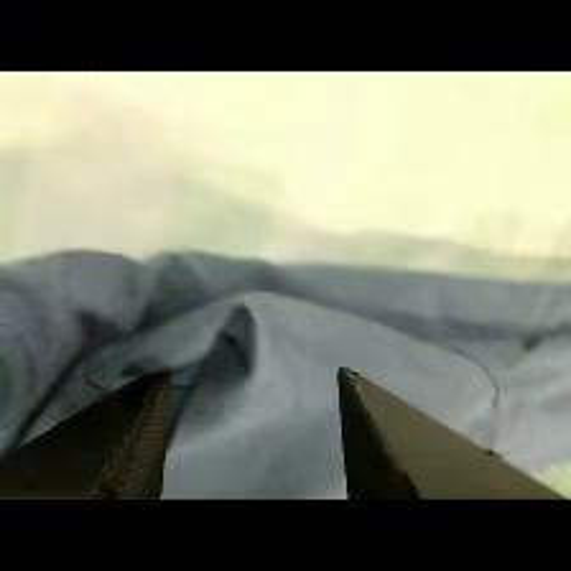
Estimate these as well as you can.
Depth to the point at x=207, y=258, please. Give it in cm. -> Roughly 19.5 centimetres from the viewpoint.
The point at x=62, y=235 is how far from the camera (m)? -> It's roughly 0.163 metres from the lens.
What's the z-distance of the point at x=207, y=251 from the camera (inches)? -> It's roughly 7.6 inches from the lens.
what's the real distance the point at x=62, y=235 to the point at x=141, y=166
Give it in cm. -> Around 2.9 centimetres, point to point.
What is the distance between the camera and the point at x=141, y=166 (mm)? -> That's 170 millimetres.
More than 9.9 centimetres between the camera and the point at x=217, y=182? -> yes
